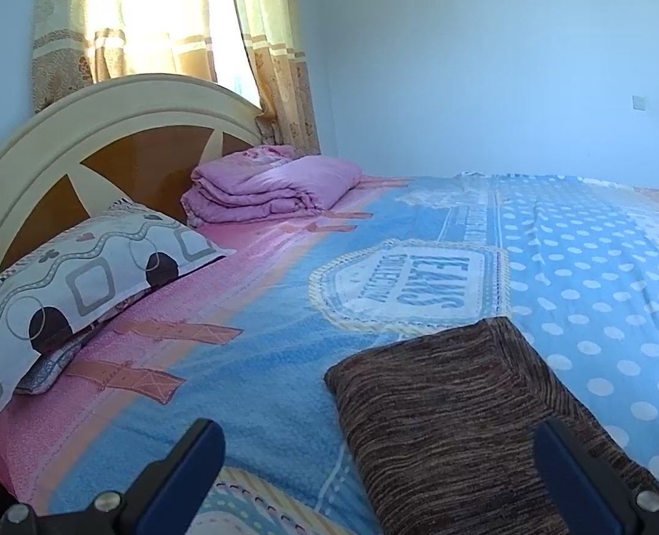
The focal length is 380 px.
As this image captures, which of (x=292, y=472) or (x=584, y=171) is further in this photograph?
(x=584, y=171)

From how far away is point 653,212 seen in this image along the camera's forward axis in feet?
2.724

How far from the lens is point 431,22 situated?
6.440 ft

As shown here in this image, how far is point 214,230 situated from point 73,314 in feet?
1.945

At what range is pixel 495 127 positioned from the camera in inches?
81.46

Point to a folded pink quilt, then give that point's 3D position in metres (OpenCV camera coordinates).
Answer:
(271,186), at (-0.181, -0.251, 1.120)

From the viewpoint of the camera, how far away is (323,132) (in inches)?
90.91

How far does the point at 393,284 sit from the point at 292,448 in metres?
0.344

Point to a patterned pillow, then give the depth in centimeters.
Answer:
(82, 289), 55.3 centimeters

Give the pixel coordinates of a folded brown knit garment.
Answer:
(465, 448)

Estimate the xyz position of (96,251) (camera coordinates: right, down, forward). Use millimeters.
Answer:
(-448, -45, 613)

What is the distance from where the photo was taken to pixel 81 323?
52.0cm

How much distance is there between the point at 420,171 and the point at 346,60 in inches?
37.03

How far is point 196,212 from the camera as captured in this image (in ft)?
3.985

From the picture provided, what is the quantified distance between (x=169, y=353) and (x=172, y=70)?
1.143 metres

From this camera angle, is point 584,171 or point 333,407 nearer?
point 333,407

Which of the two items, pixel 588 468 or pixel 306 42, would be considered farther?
pixel 306 42

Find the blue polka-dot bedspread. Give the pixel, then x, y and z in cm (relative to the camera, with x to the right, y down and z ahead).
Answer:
(630, 314), at (43.5, 5.4, 40.8)

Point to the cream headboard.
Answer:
(22, 155)

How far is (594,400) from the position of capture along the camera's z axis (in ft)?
0.946

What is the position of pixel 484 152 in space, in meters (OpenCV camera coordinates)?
(0.966, -0.762, 2.161)

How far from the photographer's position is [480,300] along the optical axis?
50.8 cm
